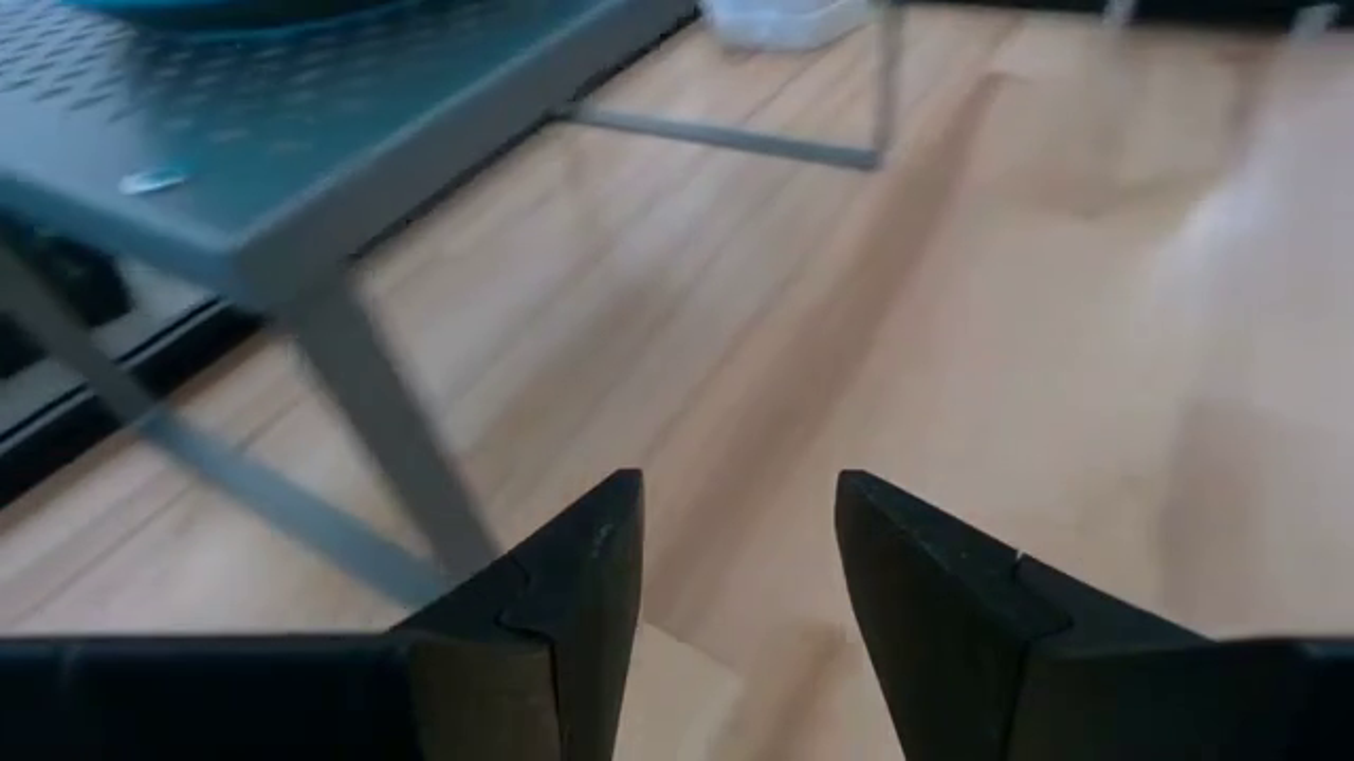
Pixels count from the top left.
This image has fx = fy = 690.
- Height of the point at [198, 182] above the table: 0.152 metres.
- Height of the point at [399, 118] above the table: 0.151 metres.
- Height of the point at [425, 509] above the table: 0.078 metres.
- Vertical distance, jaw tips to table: 0.105 metres.
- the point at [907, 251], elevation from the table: 0.000 metres.
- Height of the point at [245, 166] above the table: 0.152 metres.
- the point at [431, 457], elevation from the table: 0.087 metres.
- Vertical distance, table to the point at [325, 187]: 0.149 metres.
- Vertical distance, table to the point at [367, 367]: 0.116 metres.
